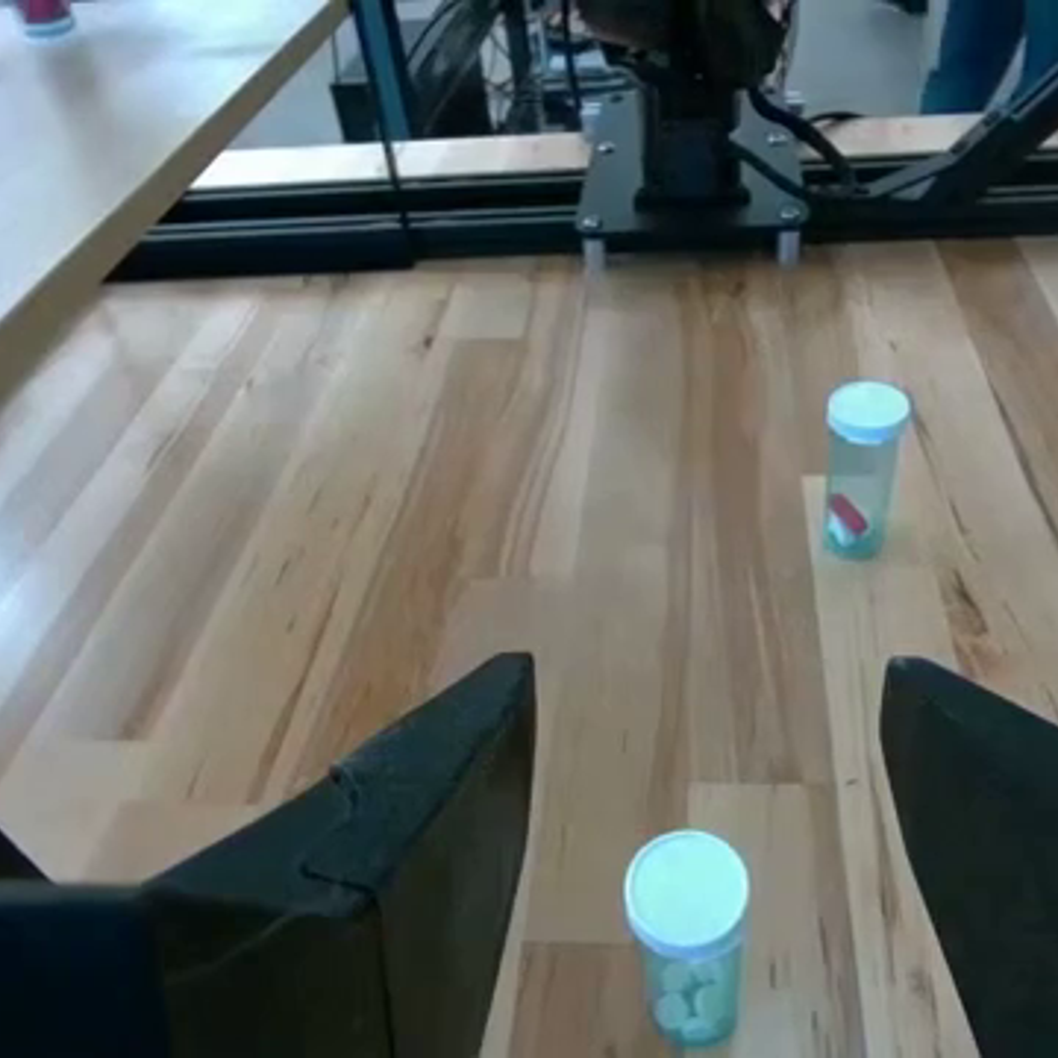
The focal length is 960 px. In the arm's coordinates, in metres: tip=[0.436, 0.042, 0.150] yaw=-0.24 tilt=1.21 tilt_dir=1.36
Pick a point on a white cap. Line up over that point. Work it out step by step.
White cap: at (683, 886)
Spot straight below the gripper: below the image
Error right in the image ~ -0.010 m
Error up in the image ~ 0.033 m
Image right, in the arm's axes = (cos(yaw), sin(yaw)) = (cos(-0.24), sin(-0.24)) = (0.971, -0.238)
Image up, in the arm's axes = (-sin(yaw), cos(yaw)) = (0.238, 0.971)
Move = error right * image right + error up * image up = -0.010 * (0.971, -0.238) + 0.033 * (0.238, 0.971) = (-0.002, 0.034) m
Target = tip + move = (0.436, 0.042) + (-0.002, 0.034) = (0.434, 0.076) m
Distance to move = sqrt((-0.002)**2 + 0.034**2) = 0.034 m
Lined up before the move (within 0.02 m)? 0.034 >= 0.02, so no
